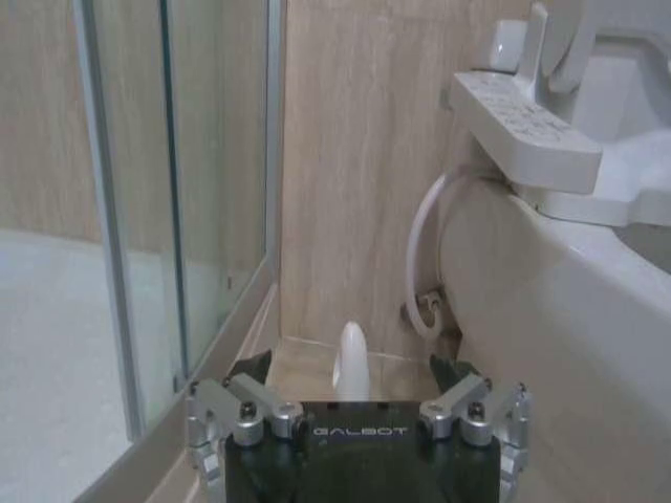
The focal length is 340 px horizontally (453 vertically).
Input: What's the distance from my viewpoint to the surface at <316, 84> in mm? Roughly is fine.
Output: About 655 mm.
Input: For this image, determine the depth of the surface at <303, 283>. Answer in mm. Roughly is fine.
Output: About 732 mm.
Input: How far off is the surface at <353, 292> from whoever took this picture in mm? Roughly is fine.
Output: About 741 mm.
Input: distance from camera to the surface at <381, 92> in mm? Roughly is fine.
Output: About 652 mm.
Input: What distance is there between the surface at <311, 174> and the surface at <316, 84> in mm? Roughly is fine.
Output: About 129 mm.
Input: Can you tell how far the surface at <387, 60> is from the camera in mm? Roughly is fine.
Output: About 641 mm.
Input: what depth is the surface at <311, 174> at
Answer in mm. Roughly is fine.
Output: About 688 mm.
Input: Tell me the distance between the camera and the surface at <293, 348>. Answer in mm. Roughly is fine.
Output: About 754 mm.
